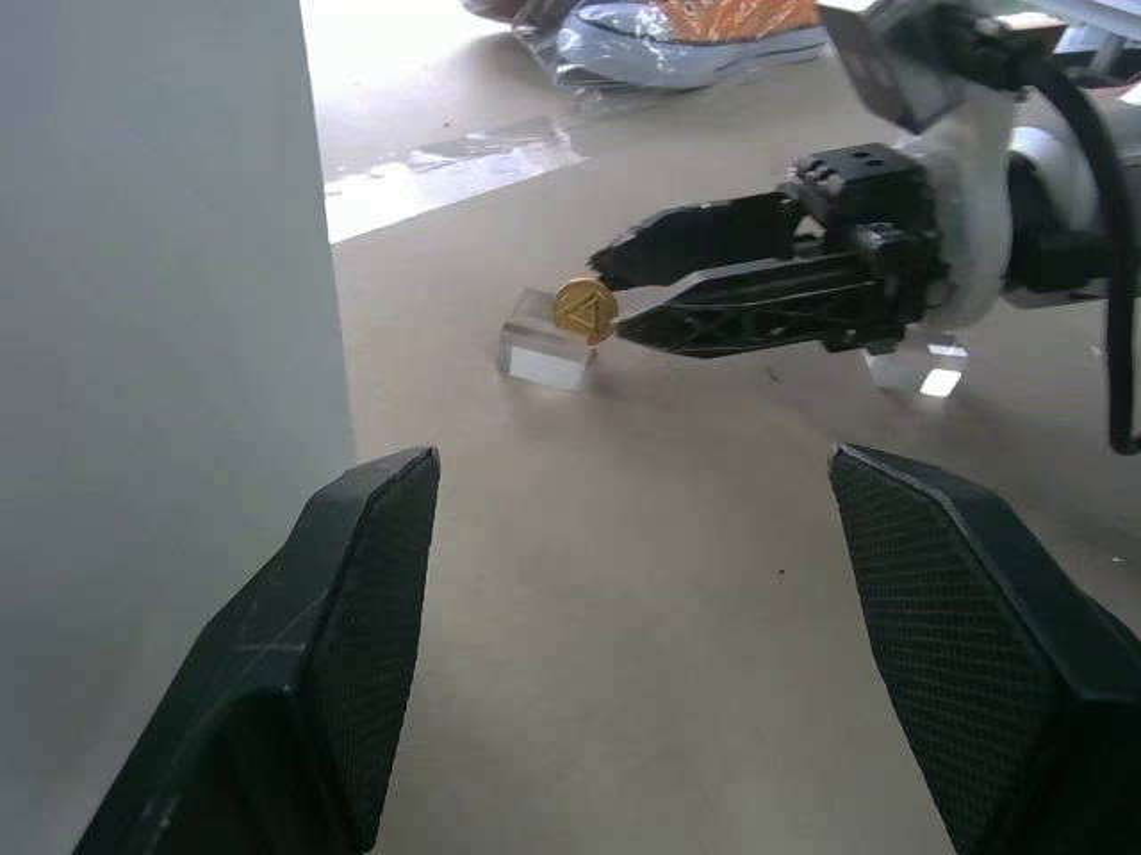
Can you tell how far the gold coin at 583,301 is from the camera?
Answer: 24.2 centimeters from the camera.
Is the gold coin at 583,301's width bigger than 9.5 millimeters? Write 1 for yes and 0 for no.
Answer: 1
